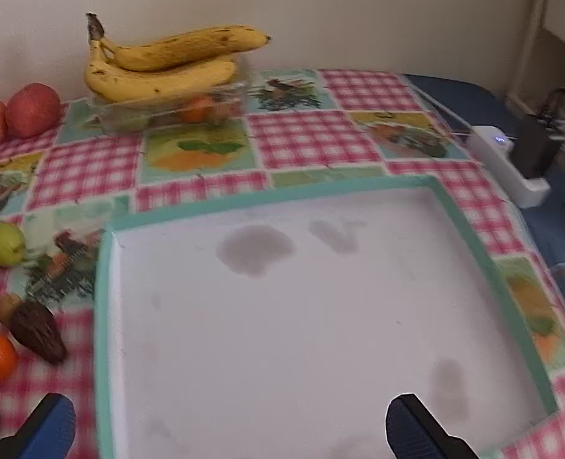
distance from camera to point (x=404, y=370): 230mm
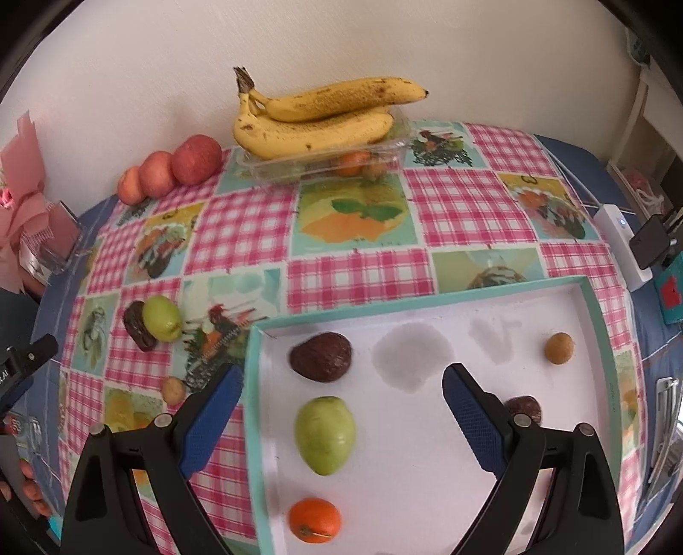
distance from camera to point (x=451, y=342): 179mm
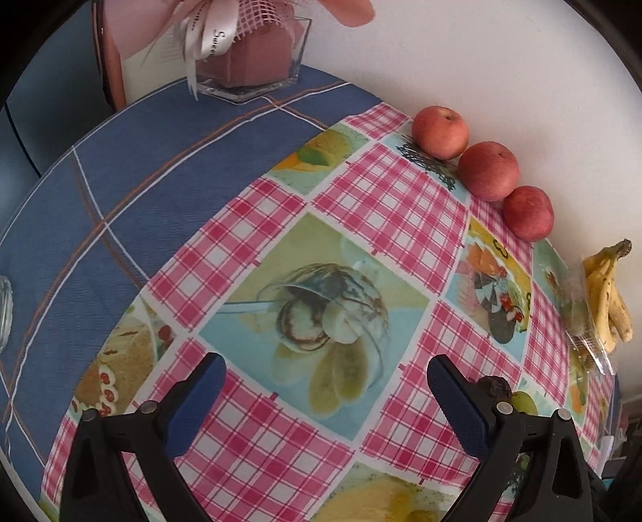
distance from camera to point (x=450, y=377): 84mm
